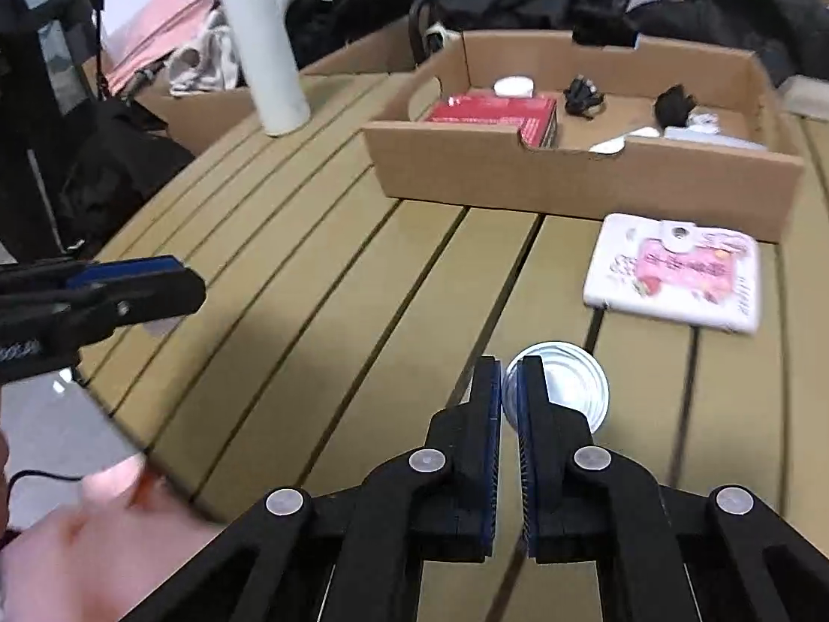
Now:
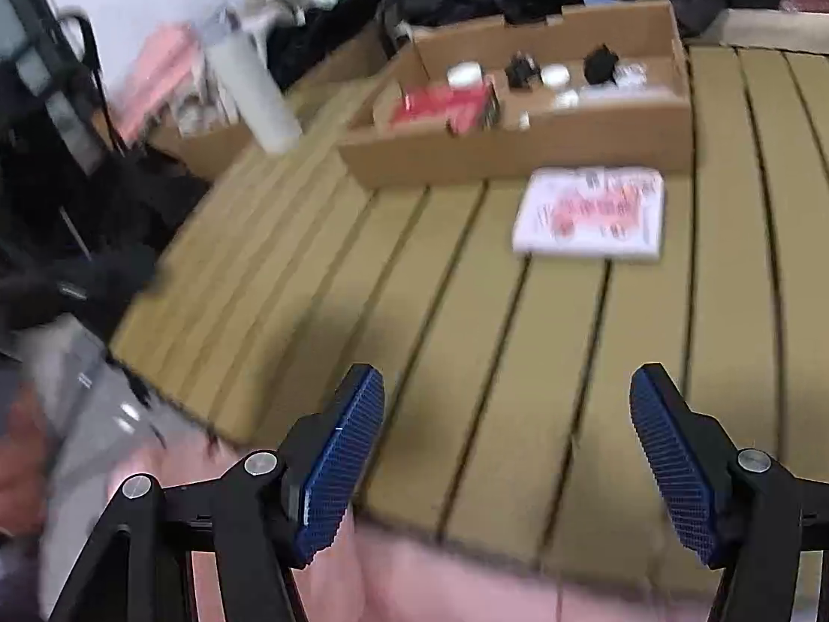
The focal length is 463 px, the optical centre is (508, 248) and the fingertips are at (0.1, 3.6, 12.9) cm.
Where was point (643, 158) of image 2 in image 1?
[736, 218]
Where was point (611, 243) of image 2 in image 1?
[704, 310]
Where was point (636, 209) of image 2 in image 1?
[731, 275]
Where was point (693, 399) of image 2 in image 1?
[790, 507]
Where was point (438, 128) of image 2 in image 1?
[506, 134]
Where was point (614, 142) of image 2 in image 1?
[708, 193]
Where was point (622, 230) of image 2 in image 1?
[717, 297]
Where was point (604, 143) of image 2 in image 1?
[696, 192]
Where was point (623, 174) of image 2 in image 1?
[713, 233]
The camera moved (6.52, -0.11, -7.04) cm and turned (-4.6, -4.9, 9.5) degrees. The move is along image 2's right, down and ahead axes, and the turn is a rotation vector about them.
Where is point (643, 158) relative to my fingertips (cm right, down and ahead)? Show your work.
Same point in image 1: (736, 218)
Lens distortion: too large to triangulate
Depth ≈ 33.2 cm
Right of the camera ≈ 10.1 cm
Down from the camera ≈ -6.8 cm
From the fingertips = (right, down, depth) - fingertips = (10.1, -6.8, 33.2) - (0.1, 3.6, 12.9) = (10.0, -10.4, 20.3) cm
If I closed now, would that point be between the fingertips? no
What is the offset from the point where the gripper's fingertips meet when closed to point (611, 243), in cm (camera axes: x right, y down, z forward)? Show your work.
Same point in image 1: (704, 310)
Lens distortion: too large to triangulate
Depth ≈ 30.2 cm
Right of the camera = (x - centre x) · depth / focal length = (611 - 508) · 30.2 / 463 = 6.7 cm
Down from the camera = (y - centre y) · depth / focal length = (243 - 248) · 30.2 / 463 = -0.3 cm
From the fingertips = (right, down, depth) - fingertips = (6.7, -0.3, 30.2) - (0.1, 3.6, 12.9) = (6.6, -3.9, 17.3) cm
If I closed now, would that point be between the fingertips? no
